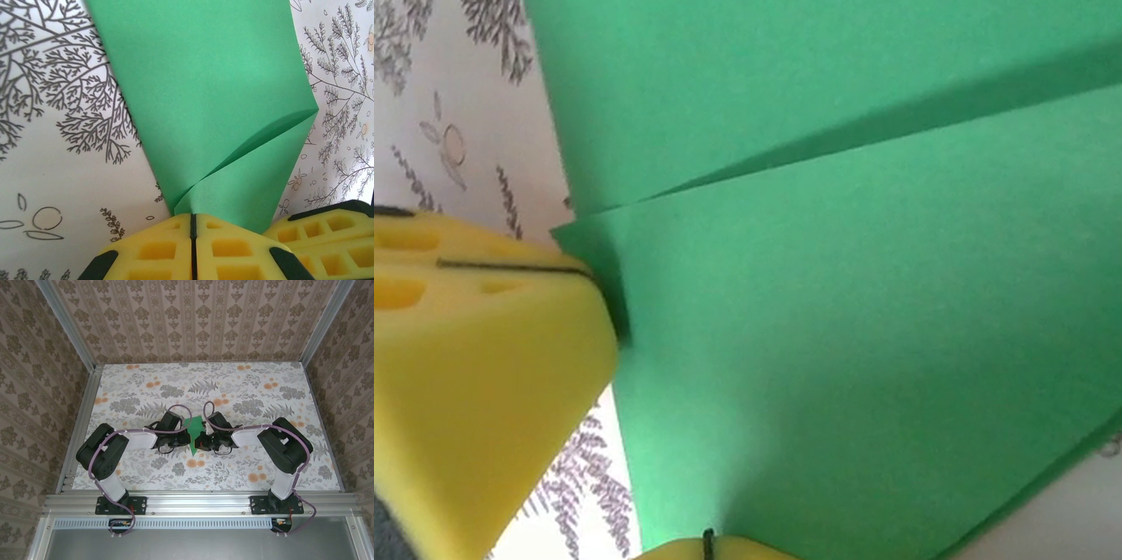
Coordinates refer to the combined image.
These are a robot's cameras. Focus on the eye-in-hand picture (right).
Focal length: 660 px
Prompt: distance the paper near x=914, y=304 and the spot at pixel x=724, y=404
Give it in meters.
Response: 0.031m

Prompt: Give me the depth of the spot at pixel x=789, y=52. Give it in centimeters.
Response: 6.9cm

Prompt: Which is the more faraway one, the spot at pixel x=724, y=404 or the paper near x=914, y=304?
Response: the spot at pixel x=724, y=404

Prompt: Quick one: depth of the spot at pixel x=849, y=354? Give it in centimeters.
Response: 7.1cm

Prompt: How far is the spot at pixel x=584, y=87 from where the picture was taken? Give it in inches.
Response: 3.6in

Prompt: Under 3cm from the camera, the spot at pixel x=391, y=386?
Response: no

